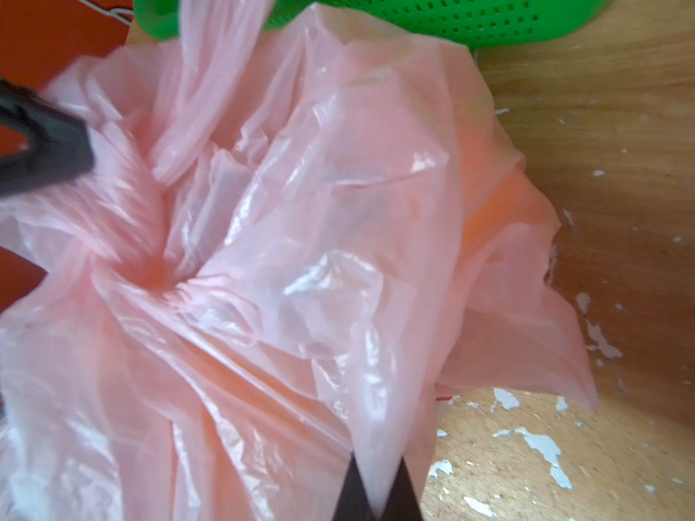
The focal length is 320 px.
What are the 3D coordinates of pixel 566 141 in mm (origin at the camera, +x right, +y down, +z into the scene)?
(127, -65, 175)

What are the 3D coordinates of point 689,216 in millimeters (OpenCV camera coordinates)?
(166, -20, 141)

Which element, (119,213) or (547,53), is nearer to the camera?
(119,213)

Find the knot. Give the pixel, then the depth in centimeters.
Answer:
(161,276), 11.1 centimeters

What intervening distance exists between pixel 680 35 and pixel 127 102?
0.258 metres

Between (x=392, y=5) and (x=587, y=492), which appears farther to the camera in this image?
(x=392, y=5)

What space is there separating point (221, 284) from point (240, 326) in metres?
0.013

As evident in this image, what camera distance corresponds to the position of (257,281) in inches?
3.68

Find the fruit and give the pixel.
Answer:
(506, 201)

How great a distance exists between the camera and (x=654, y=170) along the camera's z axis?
15.1 centimetres

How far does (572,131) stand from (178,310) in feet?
0.694

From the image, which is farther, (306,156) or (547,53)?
(547,53)

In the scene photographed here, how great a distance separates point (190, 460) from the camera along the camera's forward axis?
91 mm

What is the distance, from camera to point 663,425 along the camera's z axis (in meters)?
0.134

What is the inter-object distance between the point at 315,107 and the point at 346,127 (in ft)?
0.039

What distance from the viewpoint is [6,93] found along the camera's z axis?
0.334 feet

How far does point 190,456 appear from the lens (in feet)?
0.299

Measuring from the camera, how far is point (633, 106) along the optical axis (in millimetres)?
160

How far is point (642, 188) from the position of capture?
153mm
